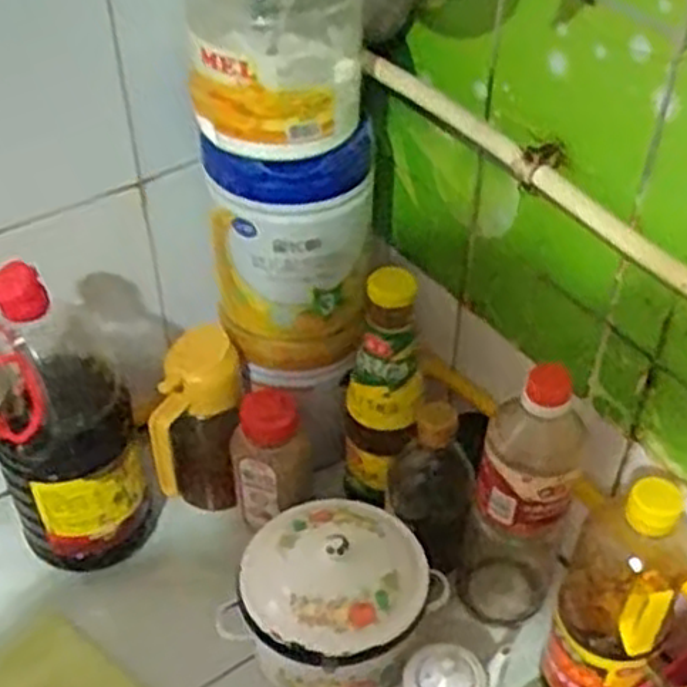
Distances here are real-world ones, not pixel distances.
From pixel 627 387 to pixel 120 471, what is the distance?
417mm

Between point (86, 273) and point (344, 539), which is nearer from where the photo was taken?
point (344, 539)

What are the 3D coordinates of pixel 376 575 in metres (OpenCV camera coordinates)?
(0.025, 0.180, 0.743)

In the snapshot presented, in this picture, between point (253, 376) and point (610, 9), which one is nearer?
point (610, 9)

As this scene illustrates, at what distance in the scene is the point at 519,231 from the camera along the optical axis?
0.787 metres

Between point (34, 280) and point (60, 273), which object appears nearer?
point (34, 280)

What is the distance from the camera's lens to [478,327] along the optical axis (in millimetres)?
934

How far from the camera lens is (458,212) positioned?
0.825 meters

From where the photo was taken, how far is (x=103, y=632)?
84.1 centimetres

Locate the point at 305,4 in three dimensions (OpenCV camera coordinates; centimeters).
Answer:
(-2.6, -23.9, 71.6)

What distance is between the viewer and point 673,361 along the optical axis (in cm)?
67.9

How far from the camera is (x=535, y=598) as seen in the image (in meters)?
0.830

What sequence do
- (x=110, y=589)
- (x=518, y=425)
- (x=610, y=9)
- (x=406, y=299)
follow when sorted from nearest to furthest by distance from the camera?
(x=610, y=9), (x=518, y=425), (x=406, y=299), (x=110, y=589)

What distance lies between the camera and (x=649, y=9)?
0.599 m

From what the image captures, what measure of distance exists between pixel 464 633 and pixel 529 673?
66mm

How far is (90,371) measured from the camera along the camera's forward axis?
78.5 centimetres

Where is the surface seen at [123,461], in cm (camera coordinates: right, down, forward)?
(-18.0, 9.8, 80.9)

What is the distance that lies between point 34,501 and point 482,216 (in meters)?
0.433

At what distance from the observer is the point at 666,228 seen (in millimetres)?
642

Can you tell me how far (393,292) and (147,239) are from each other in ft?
0.933

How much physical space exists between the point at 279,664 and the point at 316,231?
34.2 cm

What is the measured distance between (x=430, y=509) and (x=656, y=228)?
306mm

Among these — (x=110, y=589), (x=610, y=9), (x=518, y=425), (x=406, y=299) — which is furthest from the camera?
(x=110, y=589)
